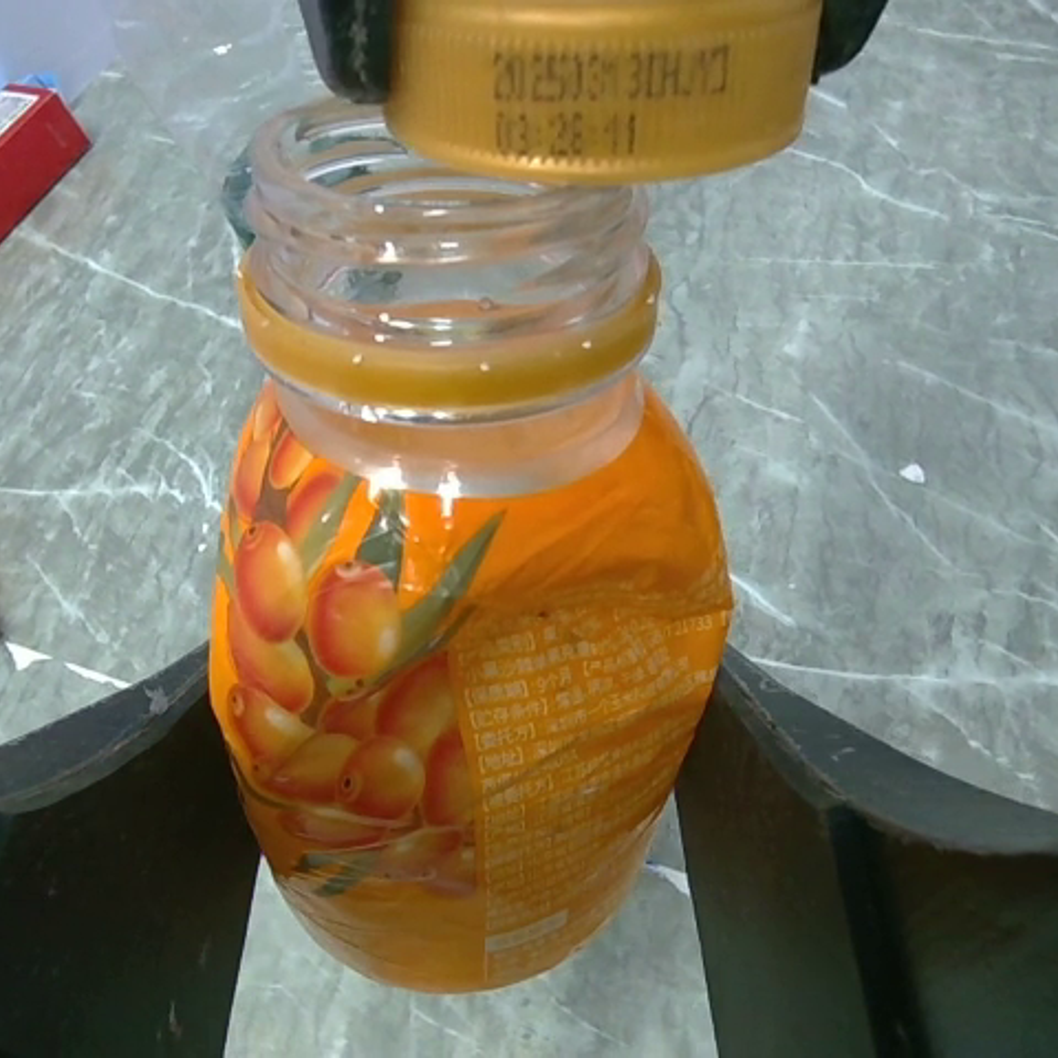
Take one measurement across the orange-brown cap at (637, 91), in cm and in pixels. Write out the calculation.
Real size ≈ 3.4 cm
Opposite edges: (393, 91), (805, 91)
Apparent size = 805 − 393 = 412 px
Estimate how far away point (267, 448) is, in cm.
8.5
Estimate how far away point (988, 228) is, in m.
0.394
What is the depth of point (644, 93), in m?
0.063
